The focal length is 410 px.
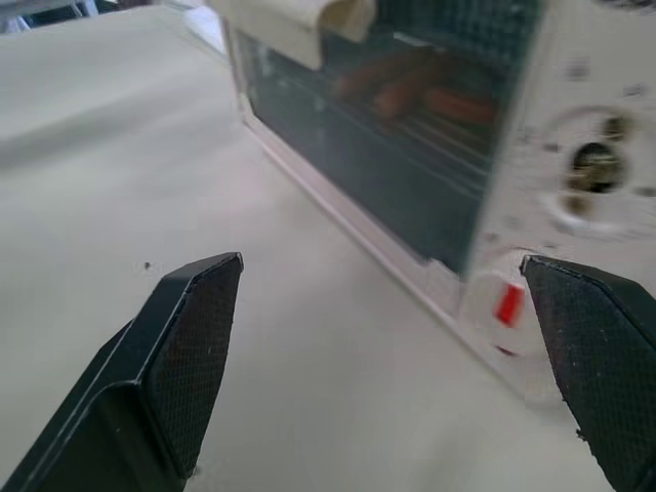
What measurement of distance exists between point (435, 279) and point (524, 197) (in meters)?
0.082

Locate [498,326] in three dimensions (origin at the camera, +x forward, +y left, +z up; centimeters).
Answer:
(16.6, -7.3, -3.3)

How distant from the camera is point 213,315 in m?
0.082

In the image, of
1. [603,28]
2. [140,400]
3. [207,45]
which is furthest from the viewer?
[207,45]

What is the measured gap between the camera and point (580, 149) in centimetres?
11.5

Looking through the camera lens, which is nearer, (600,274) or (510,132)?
(600,274)

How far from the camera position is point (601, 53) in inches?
4.00

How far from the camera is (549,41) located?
0.362 ft

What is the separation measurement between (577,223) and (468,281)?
0.197 feet

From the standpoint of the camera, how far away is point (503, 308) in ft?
0.527

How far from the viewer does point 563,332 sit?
0.278 ft

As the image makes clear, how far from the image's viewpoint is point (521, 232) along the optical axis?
0.144 metres

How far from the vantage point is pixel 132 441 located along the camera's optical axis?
0.197 feet

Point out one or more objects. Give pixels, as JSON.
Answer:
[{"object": "sausage tray", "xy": [419, 92]}]

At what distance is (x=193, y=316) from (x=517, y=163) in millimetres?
115

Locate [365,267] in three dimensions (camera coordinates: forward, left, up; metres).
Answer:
(0.279, -0.029, -0.015)

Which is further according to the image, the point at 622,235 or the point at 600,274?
the point at 622,235

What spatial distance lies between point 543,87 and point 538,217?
42mm
